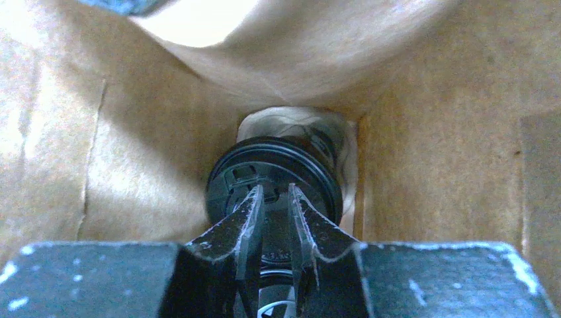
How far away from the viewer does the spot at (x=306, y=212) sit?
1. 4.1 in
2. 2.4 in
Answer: 1
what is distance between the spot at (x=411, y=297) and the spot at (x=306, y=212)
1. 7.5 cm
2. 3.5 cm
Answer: 1
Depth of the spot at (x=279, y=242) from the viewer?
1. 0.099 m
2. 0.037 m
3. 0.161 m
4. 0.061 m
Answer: 3
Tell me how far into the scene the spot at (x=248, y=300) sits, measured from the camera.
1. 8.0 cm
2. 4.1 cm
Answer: 1
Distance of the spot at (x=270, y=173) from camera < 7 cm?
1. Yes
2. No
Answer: 2
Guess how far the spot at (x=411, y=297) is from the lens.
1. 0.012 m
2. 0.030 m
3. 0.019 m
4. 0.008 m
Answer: 2
